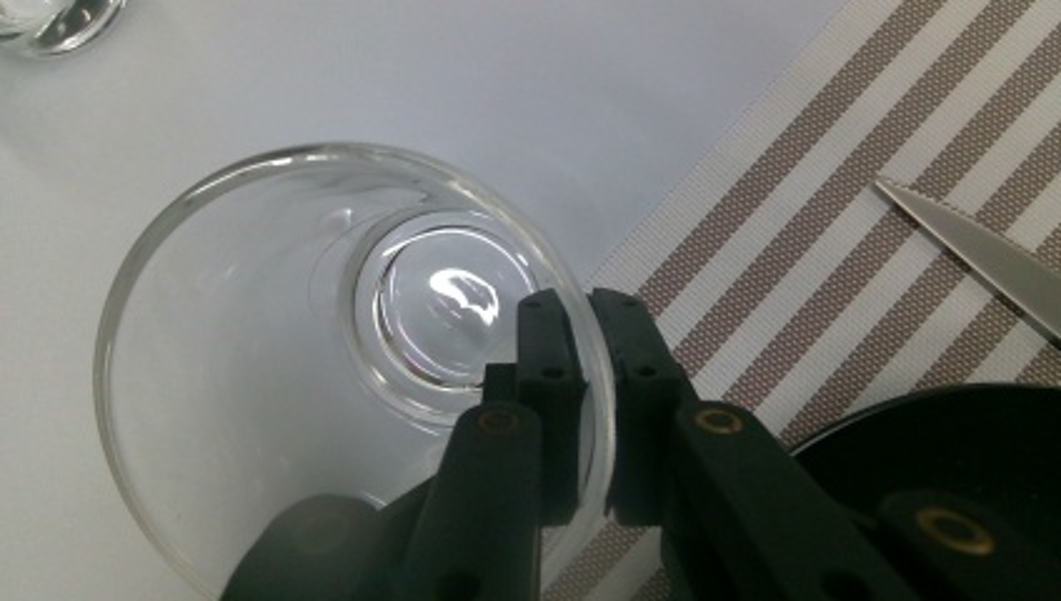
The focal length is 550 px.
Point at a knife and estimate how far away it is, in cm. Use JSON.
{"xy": [1014, 271], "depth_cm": 18.4}
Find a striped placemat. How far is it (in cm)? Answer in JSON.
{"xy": [824, 316], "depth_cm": 18.8}
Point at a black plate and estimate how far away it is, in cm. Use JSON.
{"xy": [962, 441], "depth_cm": 16.9}
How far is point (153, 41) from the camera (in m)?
0.206
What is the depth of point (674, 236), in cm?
19.3
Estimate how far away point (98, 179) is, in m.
0.202
